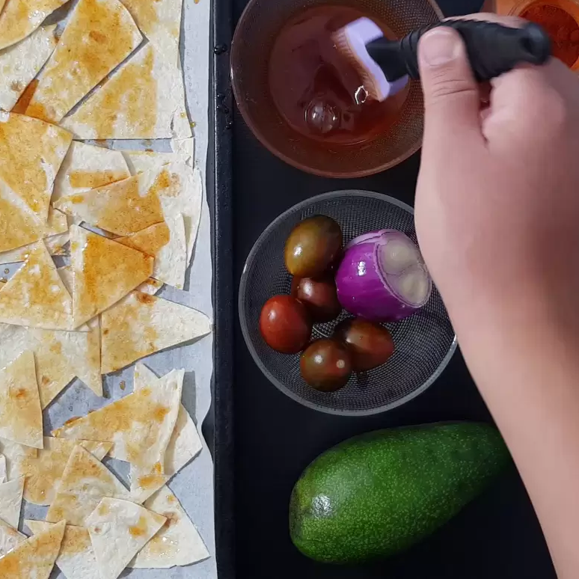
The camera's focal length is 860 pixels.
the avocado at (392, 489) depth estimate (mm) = 448
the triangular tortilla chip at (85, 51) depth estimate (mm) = 527
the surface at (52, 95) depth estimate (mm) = 528
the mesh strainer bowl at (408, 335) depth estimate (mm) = 489
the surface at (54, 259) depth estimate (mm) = 528
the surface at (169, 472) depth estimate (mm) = 518
